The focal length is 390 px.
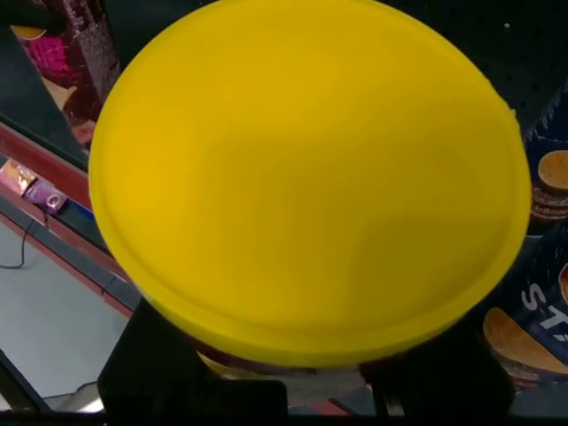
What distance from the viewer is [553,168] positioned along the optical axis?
0.299m

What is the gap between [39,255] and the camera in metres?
1.347

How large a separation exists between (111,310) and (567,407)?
1231 millimetres

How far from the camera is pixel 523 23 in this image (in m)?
0.379

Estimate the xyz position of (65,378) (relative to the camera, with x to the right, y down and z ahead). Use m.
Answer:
(-0.675, 0.512, 1.162)

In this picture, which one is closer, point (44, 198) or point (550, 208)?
point (550, 208)

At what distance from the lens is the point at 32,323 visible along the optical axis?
124.2 centimetres

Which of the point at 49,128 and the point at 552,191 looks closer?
the point at 552,191

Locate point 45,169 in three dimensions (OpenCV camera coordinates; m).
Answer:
(-0.274, -0.050, 0.430)

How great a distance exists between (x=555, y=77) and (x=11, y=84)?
2.032 feet

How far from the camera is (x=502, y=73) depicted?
1.377 ft

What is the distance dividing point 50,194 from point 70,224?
4.12 inches

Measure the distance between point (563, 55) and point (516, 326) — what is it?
29.8 cm

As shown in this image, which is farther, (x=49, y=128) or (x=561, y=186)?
(x=49, y=128)

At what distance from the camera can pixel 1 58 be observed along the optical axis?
1.680ft

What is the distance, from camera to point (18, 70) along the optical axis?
498 millimetres

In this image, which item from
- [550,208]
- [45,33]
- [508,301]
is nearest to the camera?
[508,301]

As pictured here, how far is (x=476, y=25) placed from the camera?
399mm

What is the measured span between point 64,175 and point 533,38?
48.8 centimetres

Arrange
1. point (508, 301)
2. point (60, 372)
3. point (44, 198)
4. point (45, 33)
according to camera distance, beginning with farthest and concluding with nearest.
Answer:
point (60, 372)
point (44, 198)
point (45, 33)
point (508, 301)

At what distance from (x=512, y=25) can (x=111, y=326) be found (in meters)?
1.253

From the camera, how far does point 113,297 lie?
3.913 ft

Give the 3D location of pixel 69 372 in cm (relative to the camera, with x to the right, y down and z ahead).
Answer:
(-66.8, 49.6, 117.0)
